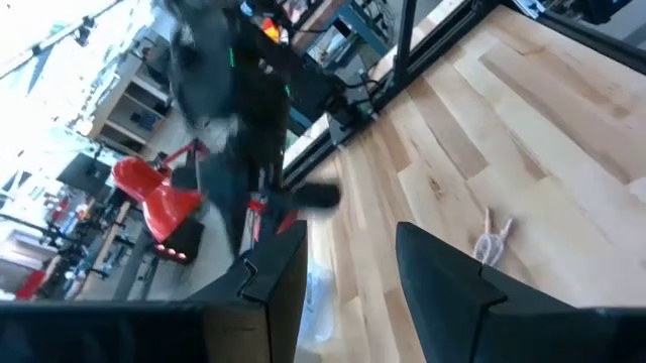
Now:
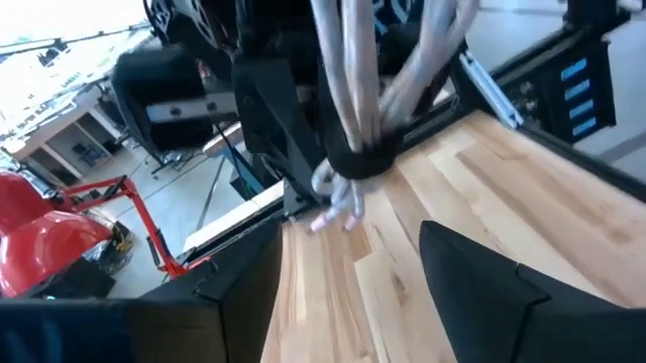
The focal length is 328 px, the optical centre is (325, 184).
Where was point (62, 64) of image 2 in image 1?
[93, 38]
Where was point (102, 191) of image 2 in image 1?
[184, 155]
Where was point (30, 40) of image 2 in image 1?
[64, 26]
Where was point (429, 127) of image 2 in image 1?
[451, 35]
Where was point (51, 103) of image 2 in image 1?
[100, 80]
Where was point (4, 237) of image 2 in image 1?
[143, 201]
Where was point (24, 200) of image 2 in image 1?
[146, 174]
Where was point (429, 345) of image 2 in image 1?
[461, 226]
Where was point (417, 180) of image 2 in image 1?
[444, 91]
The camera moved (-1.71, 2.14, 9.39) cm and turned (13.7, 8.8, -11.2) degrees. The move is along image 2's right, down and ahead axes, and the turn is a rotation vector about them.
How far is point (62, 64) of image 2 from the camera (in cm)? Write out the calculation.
Same point in image 1: (93, 38)
Lens distortion: small
Without the rotation = (93, 38) rotated by (-13.7, -8.8, 11.2) degrees = (63, 66)
Shift in y = 66 - 64 = 2 px, too small to triangulate
Depth ~ 458.4 cm
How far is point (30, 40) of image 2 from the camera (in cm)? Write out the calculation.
Same point in image 1: (64, 26)
Lens distortion: small
Without the rotation = (64, 26) rotated by (-13.7, -8.8, 11.2) degrees = (36, 48)
Shift in y = 48 - 40 = 8 px, too small to triangulate
Depth ~ 422.0 cm
